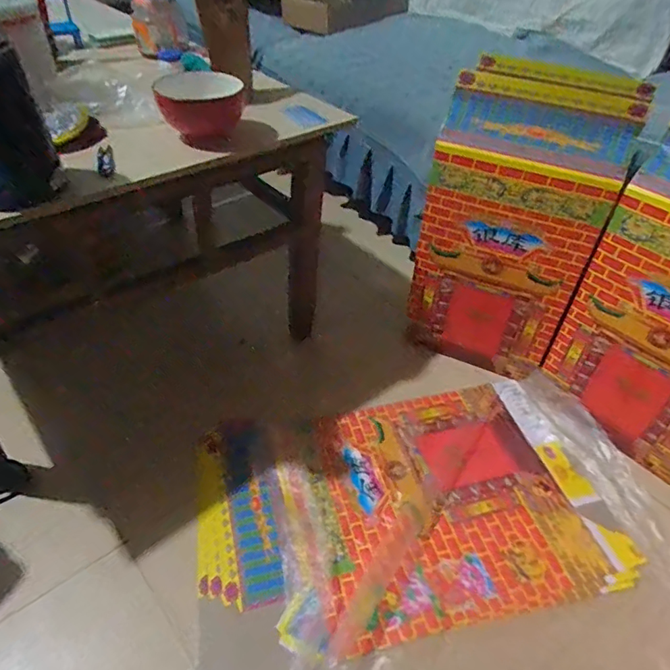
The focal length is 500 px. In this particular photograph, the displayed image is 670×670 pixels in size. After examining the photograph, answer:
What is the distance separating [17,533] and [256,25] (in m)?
1.563

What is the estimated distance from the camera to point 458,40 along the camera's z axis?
4.602 ft

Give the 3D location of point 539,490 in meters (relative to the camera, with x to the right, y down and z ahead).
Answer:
(0.388, 0.295, 0.952)

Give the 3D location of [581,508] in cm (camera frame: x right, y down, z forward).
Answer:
(45.4, 32.0, 92.7)

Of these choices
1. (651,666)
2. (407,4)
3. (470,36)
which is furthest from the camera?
(407,4)

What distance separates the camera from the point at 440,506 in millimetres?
927

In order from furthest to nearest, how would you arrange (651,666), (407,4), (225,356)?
(407,4) → (225,356) → (651,666)

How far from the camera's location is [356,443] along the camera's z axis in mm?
1019

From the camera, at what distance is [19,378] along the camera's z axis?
0.950 metres

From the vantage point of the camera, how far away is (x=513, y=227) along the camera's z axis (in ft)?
3.086

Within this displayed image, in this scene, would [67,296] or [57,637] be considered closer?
[57,637]

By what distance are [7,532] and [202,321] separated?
0.512 metres

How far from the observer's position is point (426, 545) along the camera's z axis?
878 mm

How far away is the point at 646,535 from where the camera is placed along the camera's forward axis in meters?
0.886

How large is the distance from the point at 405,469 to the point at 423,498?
6.5 cm

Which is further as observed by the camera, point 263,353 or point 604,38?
point 604,38

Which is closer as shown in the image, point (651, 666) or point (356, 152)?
point (651, 666)

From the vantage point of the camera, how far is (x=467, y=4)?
1.691m

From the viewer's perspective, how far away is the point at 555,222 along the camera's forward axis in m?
0.896

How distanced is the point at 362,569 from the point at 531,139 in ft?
2.555

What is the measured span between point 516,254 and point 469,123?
0.848ft

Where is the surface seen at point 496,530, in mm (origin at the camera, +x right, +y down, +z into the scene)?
(288, 349, 896)

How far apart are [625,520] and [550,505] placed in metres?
0.128
